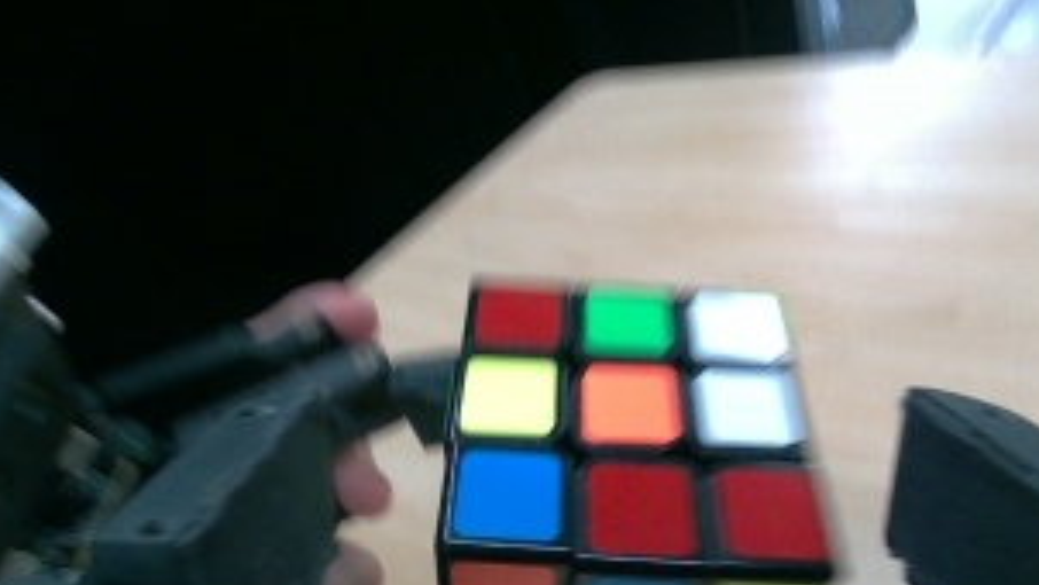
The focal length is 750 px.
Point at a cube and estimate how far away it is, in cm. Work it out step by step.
Position in the image: (624, 486)
Edge pixels: (444, 483), (822, 504)
Span in pixels = √((822 − 444)² + (504 − 483)²) = 379 px
Actual span ≈ 5.3 cm
Depth = focal length × actual span / span in pixels = 750 × 5.3 / 379 = 10.5 cm
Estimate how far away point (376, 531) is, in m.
0.337
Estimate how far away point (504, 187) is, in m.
0.560
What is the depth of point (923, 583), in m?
0.084
